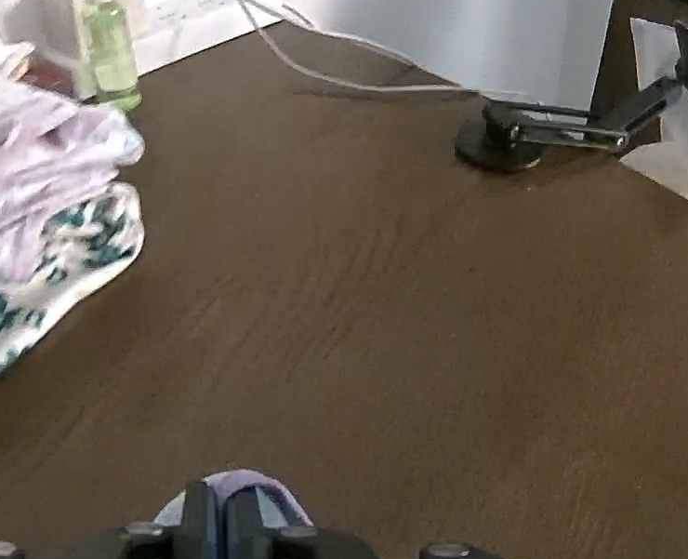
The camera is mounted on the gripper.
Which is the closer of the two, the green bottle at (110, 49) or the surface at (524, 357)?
The surface at (524, 357).
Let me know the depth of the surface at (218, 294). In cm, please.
About 34.7 centimetres.
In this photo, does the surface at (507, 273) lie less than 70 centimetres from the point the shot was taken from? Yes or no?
Yes.
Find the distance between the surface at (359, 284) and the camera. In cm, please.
About 35.4 centimetres.
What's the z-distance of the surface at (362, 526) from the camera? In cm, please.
About 25.4 centimetres.
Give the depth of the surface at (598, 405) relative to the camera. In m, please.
About 0.301 metres.
